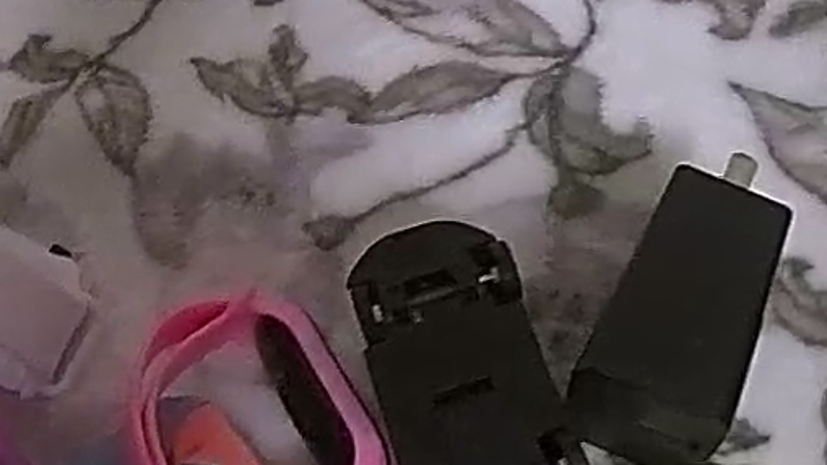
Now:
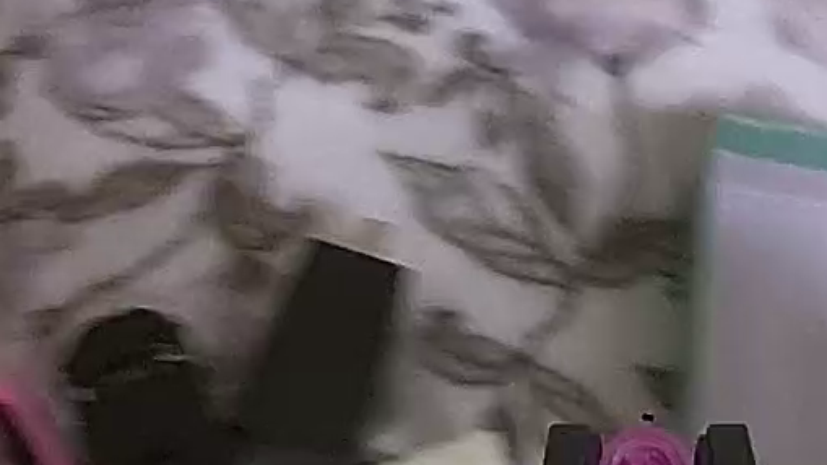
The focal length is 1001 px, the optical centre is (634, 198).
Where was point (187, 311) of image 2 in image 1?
[506, 232]
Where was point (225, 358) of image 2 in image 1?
[554, 289]
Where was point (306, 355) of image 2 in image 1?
[676, 288]
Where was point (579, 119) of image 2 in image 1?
out of view
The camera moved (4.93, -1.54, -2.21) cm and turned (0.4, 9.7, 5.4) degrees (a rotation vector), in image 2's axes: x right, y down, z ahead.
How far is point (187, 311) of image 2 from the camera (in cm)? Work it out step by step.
In image 1: (506, 232)
Lens distortion: too large to triangulate
Depth ≈ 24.2 cm
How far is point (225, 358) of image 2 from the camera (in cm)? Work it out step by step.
In image 1: (554, 289)
Lens distortion: too large to triangulate
Depth ≈ 23.9 cm
